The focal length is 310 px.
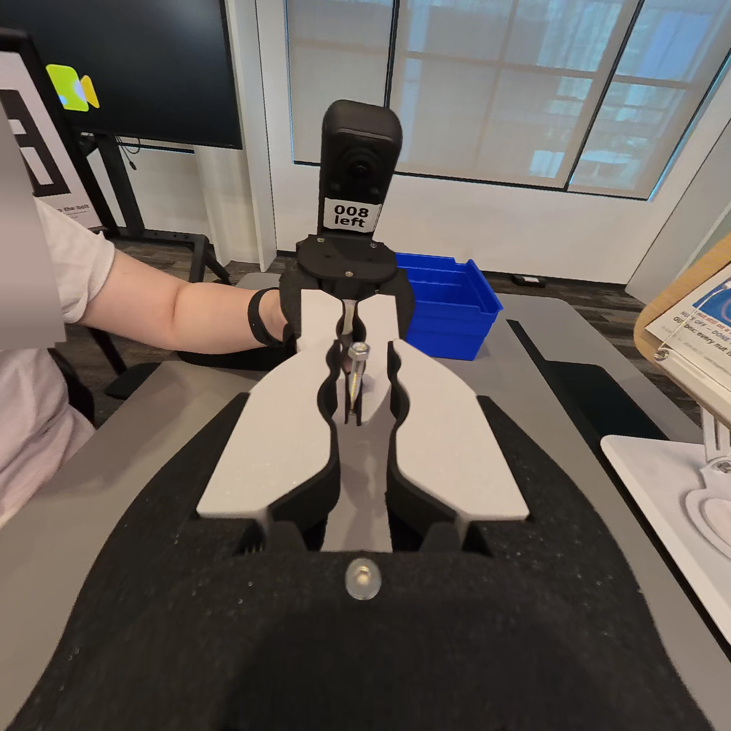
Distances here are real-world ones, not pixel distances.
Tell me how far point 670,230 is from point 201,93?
3.492 m

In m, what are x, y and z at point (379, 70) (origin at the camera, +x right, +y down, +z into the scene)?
(0.098, -2.073, 2.153)

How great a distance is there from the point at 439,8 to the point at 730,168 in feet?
7.583

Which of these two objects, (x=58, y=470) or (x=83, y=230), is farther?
(x=83, y=230)

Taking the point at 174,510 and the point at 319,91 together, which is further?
the point at 319,91

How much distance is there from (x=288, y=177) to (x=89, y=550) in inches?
111.64

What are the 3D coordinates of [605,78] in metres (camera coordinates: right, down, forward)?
(1.693, -2.023, 2.162)

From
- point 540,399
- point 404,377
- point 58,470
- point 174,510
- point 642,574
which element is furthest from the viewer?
point 540,399

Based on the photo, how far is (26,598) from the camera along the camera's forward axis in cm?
22.3

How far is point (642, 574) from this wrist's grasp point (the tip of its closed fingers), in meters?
0.332

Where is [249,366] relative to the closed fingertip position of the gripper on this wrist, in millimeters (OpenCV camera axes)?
(-167, 12, 300)

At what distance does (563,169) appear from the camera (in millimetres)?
2480

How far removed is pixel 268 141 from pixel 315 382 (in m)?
2.938

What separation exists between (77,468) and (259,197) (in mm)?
2506

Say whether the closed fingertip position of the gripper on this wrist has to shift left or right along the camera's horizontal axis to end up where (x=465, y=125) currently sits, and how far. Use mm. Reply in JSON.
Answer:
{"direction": "right", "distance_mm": 762}

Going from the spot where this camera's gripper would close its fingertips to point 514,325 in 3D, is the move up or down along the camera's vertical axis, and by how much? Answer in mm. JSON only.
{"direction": "up", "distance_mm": 70}

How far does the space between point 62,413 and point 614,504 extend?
621mm

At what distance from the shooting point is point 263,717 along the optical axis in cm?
3.6

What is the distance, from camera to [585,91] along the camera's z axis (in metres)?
2.205

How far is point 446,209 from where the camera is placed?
262.3cm

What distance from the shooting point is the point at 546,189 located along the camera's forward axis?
8.342ft

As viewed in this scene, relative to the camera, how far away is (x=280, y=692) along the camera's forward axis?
0.038 meters

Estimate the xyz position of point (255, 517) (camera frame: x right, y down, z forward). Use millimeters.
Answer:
(-22, 30, 61)

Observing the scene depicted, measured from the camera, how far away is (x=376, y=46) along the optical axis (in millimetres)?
2085

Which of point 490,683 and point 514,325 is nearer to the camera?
point 490,683

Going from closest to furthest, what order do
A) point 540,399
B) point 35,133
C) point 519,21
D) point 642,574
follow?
point 642,574 < point 540,399 < point 35,133 < point 519,21

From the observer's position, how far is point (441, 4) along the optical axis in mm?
1971
